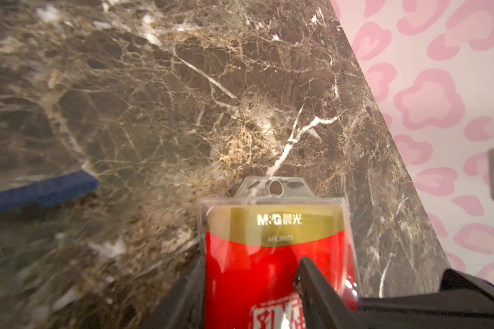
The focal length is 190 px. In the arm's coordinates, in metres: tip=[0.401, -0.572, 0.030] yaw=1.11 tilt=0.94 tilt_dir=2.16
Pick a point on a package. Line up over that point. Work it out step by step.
Package: at (269, 248)
Spot straight below the gripper: (249, 269)
Error right in the picture ~ 0.005 m
Error up in the picture ~ 0.009 m
Picture right, in the arm's axes = (cos(yaw), sin(yaw)) = (cos(1.11), sin(1.11)) = (0.445, 0.896)
Picture up, in the arm's axes = (-sin(yaw), cos(yaw)) = (-0.896, 0.445)
Move = error right * picture right + error up * picture up = 0.005 * (0.445, 0.896) + 0.009 * (-0.896, 0.445) = (-0.006, 0.008) m
Goal = tip + move = (0.401, -0.572) + (-0.006, 0.008) = (0.395, -0.564) m
Length of the move = sqrt((-0.006)**2 + 0.008**2) = 0.010 m
Lined up before the move (within 0.02 m)? 0.010 < 0.02, so yes
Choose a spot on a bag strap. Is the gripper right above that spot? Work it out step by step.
Bag strap: at (43, 191)
Spot straight below the gripper: (249, 269)
Error right in the picture ~ -0.084 m
Error up in the picture ~ 0.032 m
Picture right, in the arm's axes = (cos(yaw), sin(yaw)) = (cos(1.11), sin(1.11)) = (0.445, 0.896)
Picture up, in the arm's axes = (-sin(yaw), cos(yaw)) = (-0.896, 0.445)
Move = error right * picture right + error up * picture up = -0.084 * (0.445, 0.896) + 0.032 * (-0.896, 0.445) = (-0.066, -0.061) m
Goal = tip + move = (0.401, -0.572) + (-0.066, -0.061) = (0.335, -0.633) m
Length of the move = sqrt((-0.066)**2 + (-0.061)**2) = 0.090 m
Lined up (within 0.02 m)? 0.090 >= 0.02, so no
